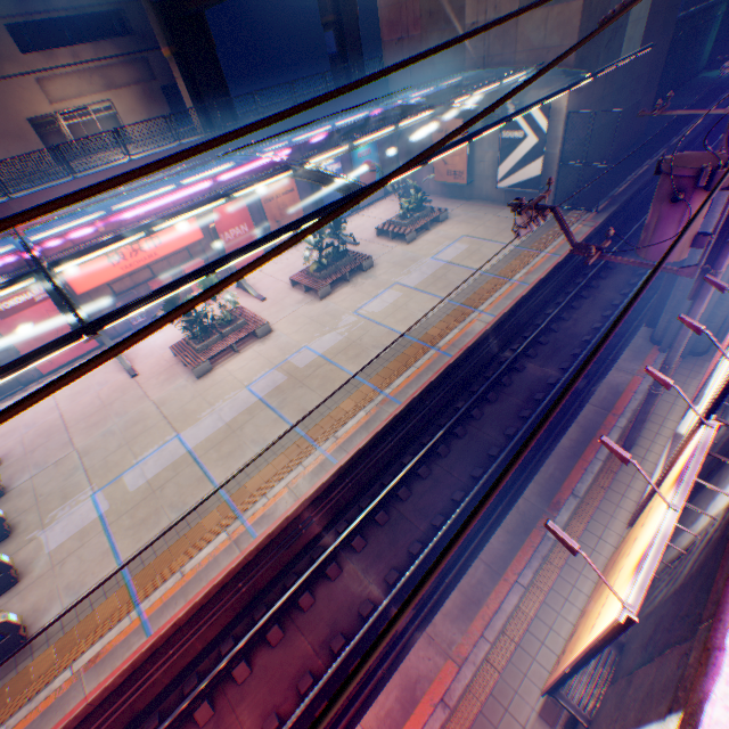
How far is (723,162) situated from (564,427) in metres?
8.40

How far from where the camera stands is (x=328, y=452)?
11.7 metres

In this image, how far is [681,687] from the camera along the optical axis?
3.10 meters

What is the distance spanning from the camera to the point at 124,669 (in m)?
8.30

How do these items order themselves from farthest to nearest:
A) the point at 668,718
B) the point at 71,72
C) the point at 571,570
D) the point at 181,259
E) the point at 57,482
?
the point at 71,72, the point at 181,259, the point at 57,482, the point at 571,570, the point at 668,718

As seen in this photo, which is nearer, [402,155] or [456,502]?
[456,502]

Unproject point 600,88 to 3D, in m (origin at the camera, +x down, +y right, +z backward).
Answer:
(-15.49, 13.25, -20.44)

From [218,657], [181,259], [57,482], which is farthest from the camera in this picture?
[181,259]

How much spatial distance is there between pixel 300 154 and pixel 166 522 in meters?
20.3

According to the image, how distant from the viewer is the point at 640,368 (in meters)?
12.0

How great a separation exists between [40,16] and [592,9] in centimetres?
3632

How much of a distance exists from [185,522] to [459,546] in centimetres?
795

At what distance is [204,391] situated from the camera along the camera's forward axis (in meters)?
15.0

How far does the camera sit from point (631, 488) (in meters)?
9.24

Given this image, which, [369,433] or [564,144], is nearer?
[369,433]

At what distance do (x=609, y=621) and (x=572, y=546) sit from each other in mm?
783

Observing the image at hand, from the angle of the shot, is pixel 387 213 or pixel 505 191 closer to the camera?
pixel 505 191

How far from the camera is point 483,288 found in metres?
17.0

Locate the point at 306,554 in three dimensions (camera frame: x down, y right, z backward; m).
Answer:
(5.65, -1.71, -10.85)

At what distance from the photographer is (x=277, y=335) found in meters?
17.0

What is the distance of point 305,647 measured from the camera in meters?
9.00

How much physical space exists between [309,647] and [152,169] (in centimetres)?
1077

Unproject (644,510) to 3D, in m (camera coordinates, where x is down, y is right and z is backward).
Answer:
(2.14, 4.08, -5.32)
